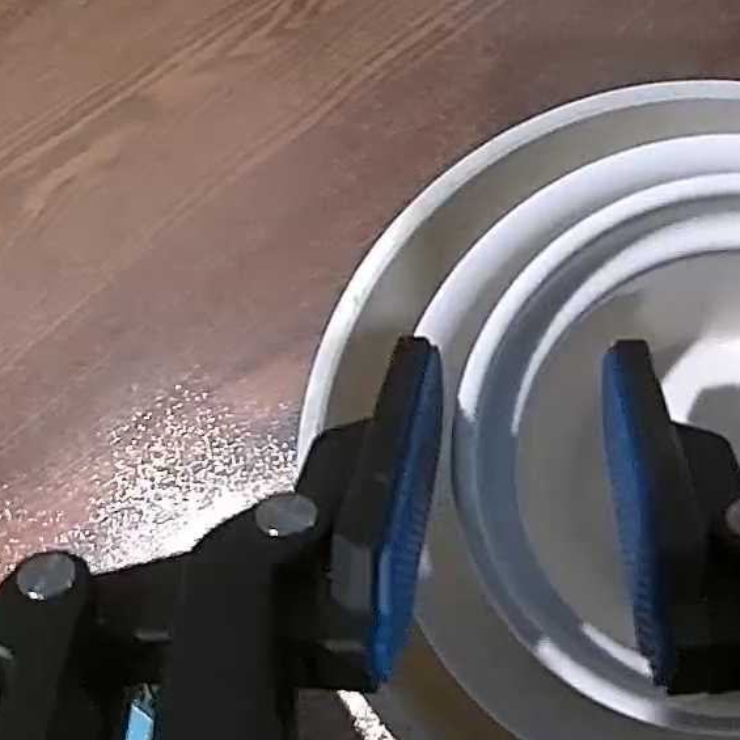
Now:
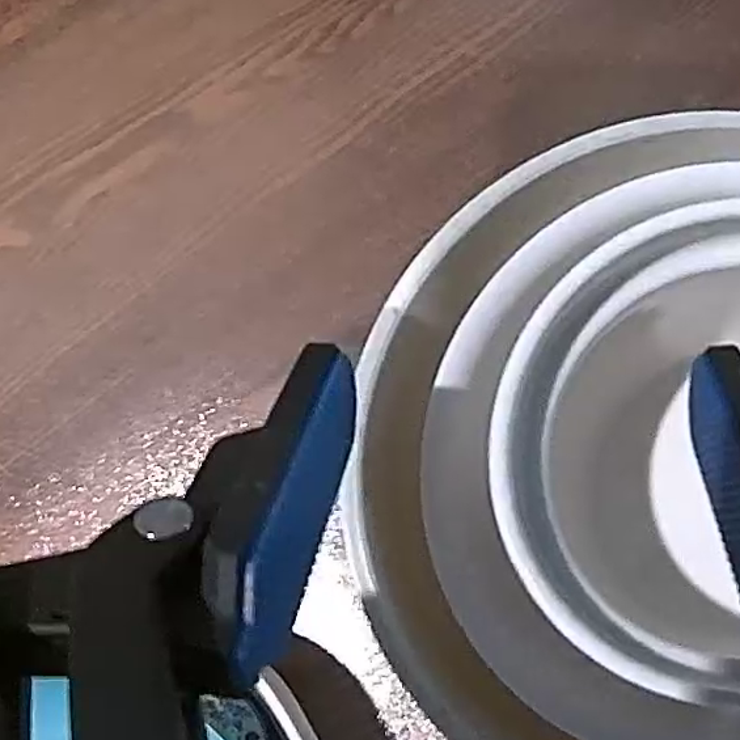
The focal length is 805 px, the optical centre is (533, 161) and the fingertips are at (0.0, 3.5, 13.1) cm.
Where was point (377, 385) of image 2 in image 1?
[336, 377]
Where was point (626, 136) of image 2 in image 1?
[606, 108]
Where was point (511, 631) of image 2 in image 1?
[477, 643]
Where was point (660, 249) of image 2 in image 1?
[642, 228]
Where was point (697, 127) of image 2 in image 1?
[683, 98]
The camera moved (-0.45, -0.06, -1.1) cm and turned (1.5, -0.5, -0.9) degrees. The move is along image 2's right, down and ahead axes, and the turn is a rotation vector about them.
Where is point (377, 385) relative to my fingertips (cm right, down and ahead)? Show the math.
In image 1: (336, 377)
Lens distortion: too large to triangulate
Depth by eye: about 14.0 cm
Right of the camera: about -2.8 cm
Down from the camera: about 4.1 cm
Offset = (right, down, depth) - fingertips = (-2.8, 4.1, 14.0) - (0.0, 3.5, 13.1) = (-2.8, 0.6, 0.9) cm
Would the fingertips close on that exact spot? maybe
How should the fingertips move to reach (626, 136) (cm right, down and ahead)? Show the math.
In image 1: (606, 108)
Lens distortion: too large to triangulate
Depth by eye: about 16.5 cm
Right of the camera = (x - centre x) * depth / focal length = (626 - 533) * 16.5 / 805 = 1.9 cm
Down from the camera = (y - centre y) * depth / focal length = (136 - 161) * 16.5 / 805 = -0.5 cm
Offset = (right, down, depth) - fingertips = (1.9, -0.5, 16.5) - (0.0, 3.5, 13.1) = (1.9, -4.0, 3.4) cm
Would the fingertips close on that exact spot? no
